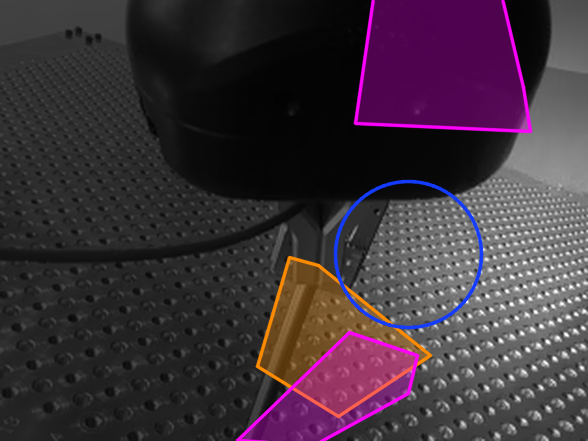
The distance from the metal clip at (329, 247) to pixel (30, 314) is 0.209 m.
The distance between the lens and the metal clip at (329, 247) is 0.158 m.
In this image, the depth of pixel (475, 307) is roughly 0.442 m.
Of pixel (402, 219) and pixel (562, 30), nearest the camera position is pixel (402, 219).
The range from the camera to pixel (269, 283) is 0.391 m.
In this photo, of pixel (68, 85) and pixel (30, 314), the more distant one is pixel (68, 85).
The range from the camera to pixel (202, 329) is 0.327 m.
